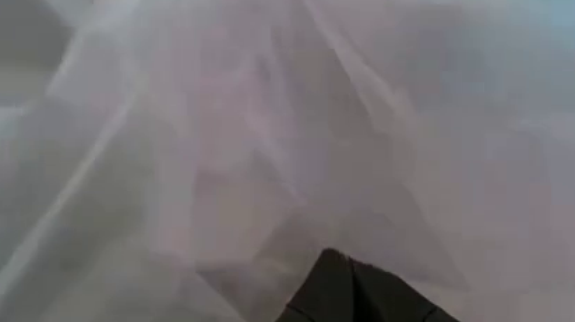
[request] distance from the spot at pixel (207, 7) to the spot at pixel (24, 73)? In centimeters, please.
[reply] 6.2 centimeters
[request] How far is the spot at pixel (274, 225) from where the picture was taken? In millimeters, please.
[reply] 141 millimeters
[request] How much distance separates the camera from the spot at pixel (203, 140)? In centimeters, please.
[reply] 14.5 centimeters
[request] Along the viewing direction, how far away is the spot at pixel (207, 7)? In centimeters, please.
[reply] 15.4 centimeters
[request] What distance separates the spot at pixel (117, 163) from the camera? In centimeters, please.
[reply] 13.8 centimeters
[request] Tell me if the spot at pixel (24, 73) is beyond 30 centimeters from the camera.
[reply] No
